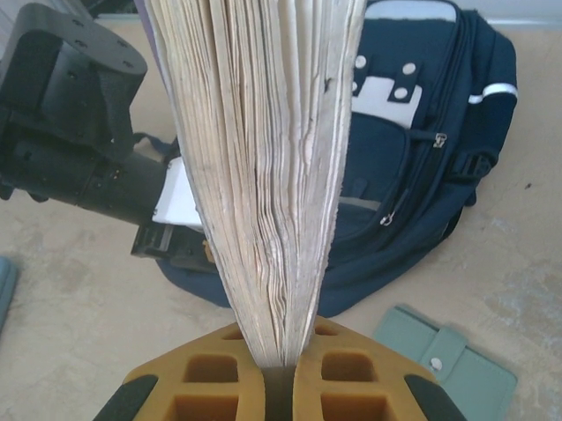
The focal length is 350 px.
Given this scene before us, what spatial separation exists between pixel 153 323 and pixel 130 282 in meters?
0.065

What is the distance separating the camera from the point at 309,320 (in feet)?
0.219

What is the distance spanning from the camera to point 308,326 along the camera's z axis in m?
0.067

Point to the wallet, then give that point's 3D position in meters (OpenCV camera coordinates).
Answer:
(444,360), at (0.136, 0.125, 0.289)

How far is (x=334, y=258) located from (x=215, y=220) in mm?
261

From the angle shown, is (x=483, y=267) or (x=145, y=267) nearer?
(x=483, y=267)

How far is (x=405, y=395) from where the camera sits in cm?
5.7

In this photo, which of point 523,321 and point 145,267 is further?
point 145,267

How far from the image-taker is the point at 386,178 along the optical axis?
1.091 ft

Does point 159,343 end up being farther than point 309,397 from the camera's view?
Yes

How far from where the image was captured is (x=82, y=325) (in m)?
0.395

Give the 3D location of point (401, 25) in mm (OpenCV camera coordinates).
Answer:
(146, -223, 416)

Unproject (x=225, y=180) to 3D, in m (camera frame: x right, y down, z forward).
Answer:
(-0.010, -0.005, 0.060)

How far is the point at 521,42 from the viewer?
452 millimetres

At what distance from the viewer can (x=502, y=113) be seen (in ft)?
1.088

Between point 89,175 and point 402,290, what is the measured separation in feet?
0.935

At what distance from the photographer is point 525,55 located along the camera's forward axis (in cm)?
44.0

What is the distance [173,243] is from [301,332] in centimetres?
22.9

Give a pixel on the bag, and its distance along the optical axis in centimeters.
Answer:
(439, 114), 34.9 centimeters
